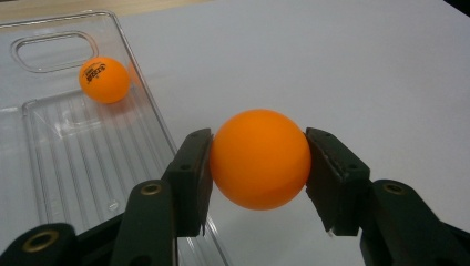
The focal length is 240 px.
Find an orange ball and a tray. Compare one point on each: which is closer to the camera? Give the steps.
Orange ball: pixel (259, 159), depth ≈ 7.2 cm
Tray: pixel (83, 146), depth ≈ 20.2 cm
Comparison: 7.2 < 20.2
Answer: orange ball
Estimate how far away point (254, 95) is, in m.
0.263
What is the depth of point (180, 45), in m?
0.285
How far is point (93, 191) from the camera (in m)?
0.185
